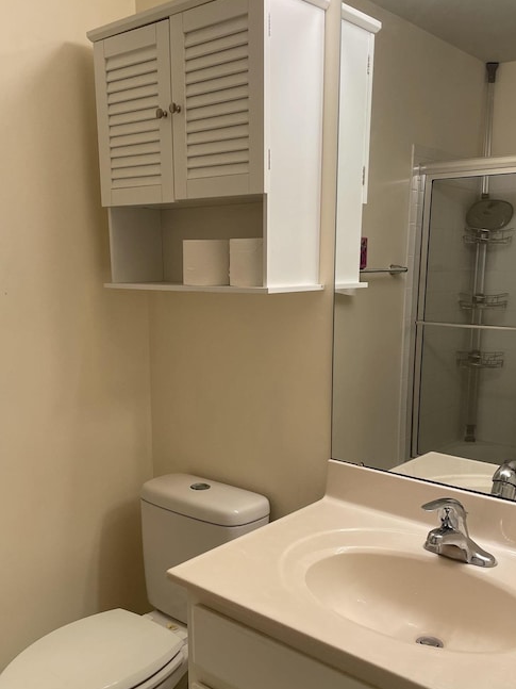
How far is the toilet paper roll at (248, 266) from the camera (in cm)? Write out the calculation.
Edges: (245, 238), (245, 288)
Actual size ~ 11.1 cm
Size in the image = 288 - 238 = 50 px
Focal length ~ 680 px
Distance from the camera = focal length * actual size / size in the image = 680 * 11.1 / 50 = 151.0 cm
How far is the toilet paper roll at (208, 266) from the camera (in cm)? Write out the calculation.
Edges: (205, 239), (205, 287)
Actual size ~ 11.4 cm
Size in the image = 287 - 239 = 48 px
Distance from the camera = focal length * actual size / size in the image = 680 * 11.4 / 48 = 161.5 cm
